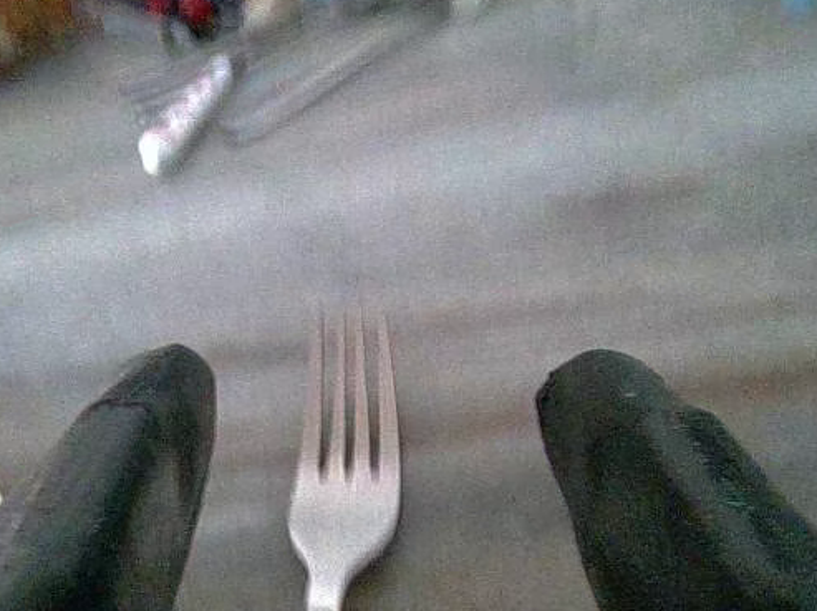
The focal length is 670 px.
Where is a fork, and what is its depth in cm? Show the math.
Location: (347, 490)
Edge pixels: (289, 522), (391, 536)
Apparent span = sqrt((391 - 289)^2 + (536 - 522)^2) = 103 px
True span ≈ 2.1 cm
Depth = focal length * true span / apparent span = 670 * 2.1 / 103 = 13.7 cm
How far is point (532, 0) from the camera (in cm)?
29.9
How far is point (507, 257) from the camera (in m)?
0.181
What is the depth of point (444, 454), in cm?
14.1
